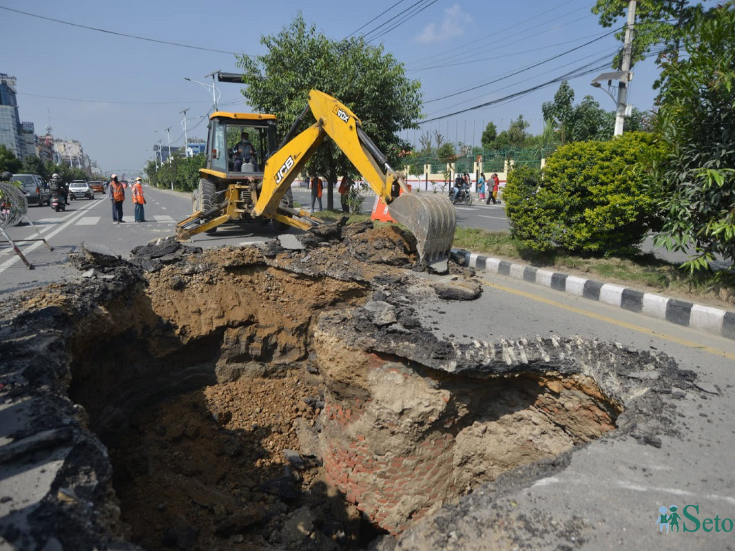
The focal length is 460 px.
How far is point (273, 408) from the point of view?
5748 mm

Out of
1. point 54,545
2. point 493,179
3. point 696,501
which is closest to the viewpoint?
point 54,545

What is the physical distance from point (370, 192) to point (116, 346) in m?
30.0

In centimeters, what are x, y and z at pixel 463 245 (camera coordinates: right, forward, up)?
(193, 909, 60)

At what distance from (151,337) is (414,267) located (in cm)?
348

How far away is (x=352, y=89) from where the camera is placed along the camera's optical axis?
11.4 m

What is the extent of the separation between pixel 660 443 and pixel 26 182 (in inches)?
1156

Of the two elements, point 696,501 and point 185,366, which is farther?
point 185,366

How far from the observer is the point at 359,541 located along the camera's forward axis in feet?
13.8

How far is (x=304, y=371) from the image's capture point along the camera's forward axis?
6.30m

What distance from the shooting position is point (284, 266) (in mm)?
6270

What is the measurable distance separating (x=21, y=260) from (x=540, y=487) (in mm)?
8832

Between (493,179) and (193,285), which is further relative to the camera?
(493,179)

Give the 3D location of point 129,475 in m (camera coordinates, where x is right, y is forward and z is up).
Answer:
(-2.21, 4.25, -1.86)

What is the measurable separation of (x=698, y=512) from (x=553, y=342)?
6.35 feet

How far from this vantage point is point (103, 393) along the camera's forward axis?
15.1 ft

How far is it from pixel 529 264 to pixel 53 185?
883 inches

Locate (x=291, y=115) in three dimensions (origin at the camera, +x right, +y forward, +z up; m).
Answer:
(-1.90, 11.48, 4.03)

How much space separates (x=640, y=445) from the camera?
8.64 feet

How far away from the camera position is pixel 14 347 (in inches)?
138

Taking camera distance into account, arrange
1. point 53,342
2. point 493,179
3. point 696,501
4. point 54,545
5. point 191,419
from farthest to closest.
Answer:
1. point 493,179
2. point 191,419
3. point 53,342
4. point 696,501
5. point 54,545

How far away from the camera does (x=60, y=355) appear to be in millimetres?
3576
